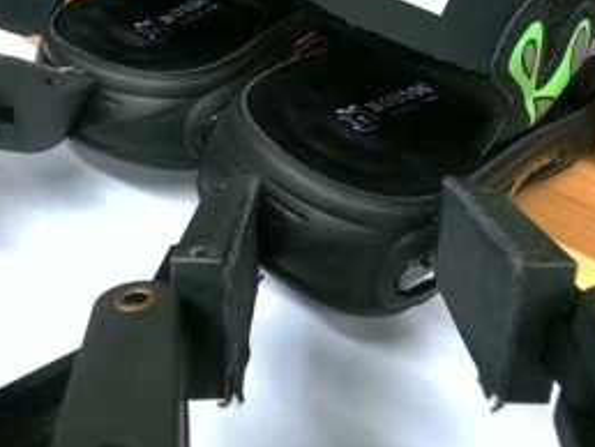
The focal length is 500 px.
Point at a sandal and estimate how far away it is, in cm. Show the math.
Position in the image: (176, 33)
Edge pixels: (44, 34), (303, 34)
Size in pixels = 303 - 44 = 259 px
Actual size: about 7.6 cm
Depth = focal length * actual size / size in pixels = 500 * 7.6 / 259 = 14.7 cm
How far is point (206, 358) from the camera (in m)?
0.070
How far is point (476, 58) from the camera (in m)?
0.099
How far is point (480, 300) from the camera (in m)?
0.077
